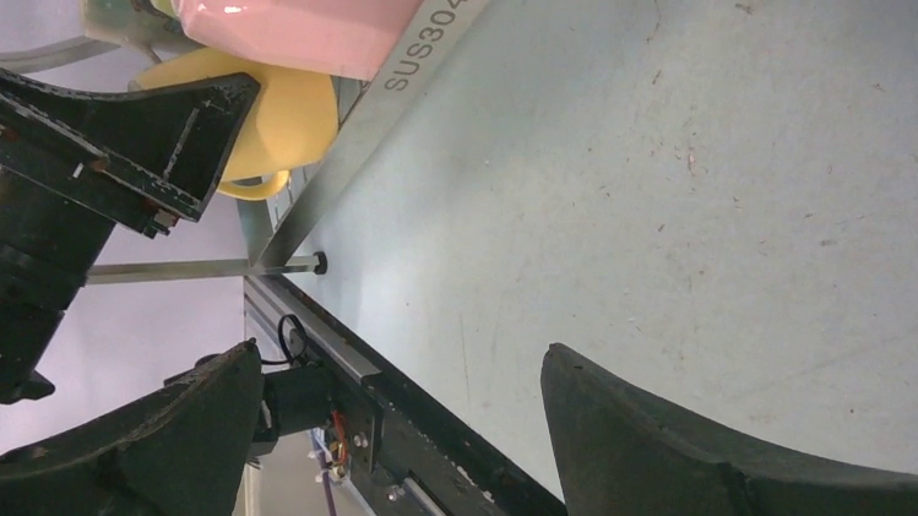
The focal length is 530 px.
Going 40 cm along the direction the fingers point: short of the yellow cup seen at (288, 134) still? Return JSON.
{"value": false}
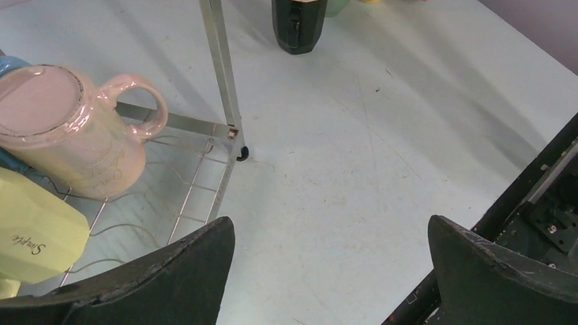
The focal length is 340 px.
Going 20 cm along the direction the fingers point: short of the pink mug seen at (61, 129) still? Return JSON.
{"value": false}
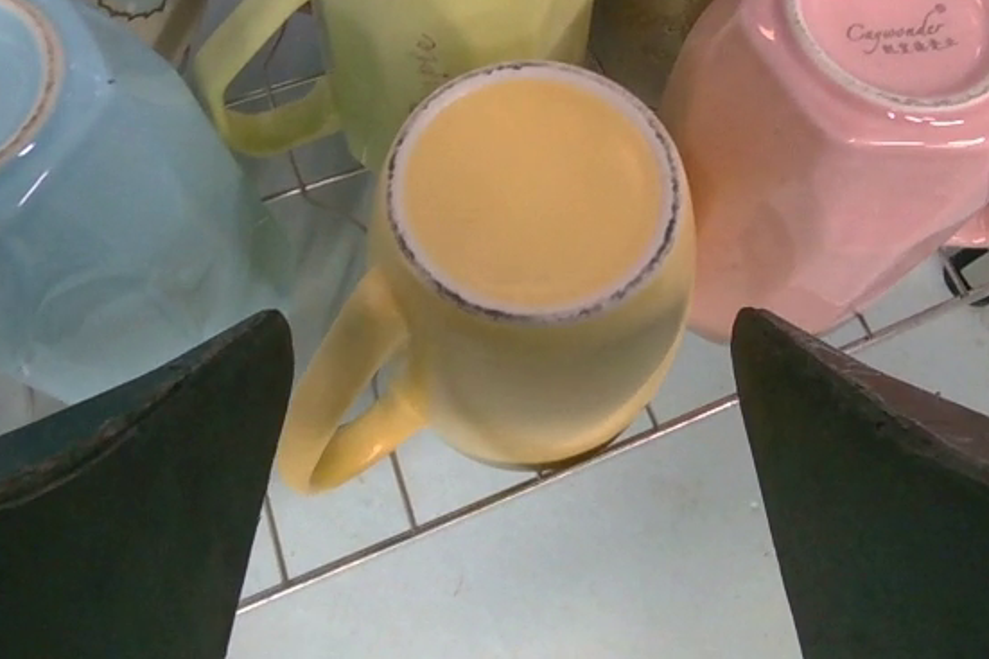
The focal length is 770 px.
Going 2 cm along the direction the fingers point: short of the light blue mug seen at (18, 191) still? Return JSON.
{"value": false}
